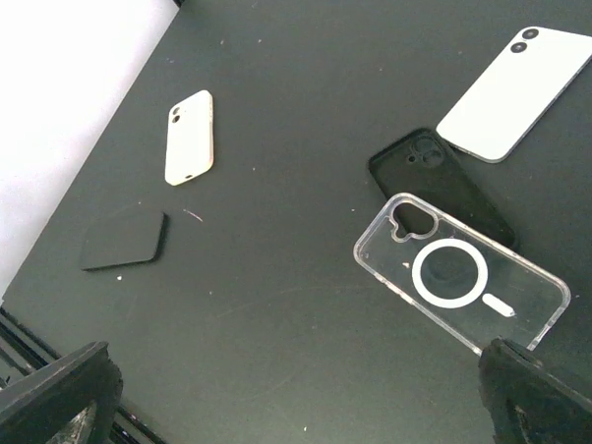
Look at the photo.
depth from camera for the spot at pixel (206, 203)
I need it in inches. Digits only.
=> 19
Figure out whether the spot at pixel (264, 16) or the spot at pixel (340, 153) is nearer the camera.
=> spot at pixel (340, 153)
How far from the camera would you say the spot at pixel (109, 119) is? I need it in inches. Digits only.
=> 30
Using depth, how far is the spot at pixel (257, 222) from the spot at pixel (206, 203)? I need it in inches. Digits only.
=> 4
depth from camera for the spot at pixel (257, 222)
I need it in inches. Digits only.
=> 17
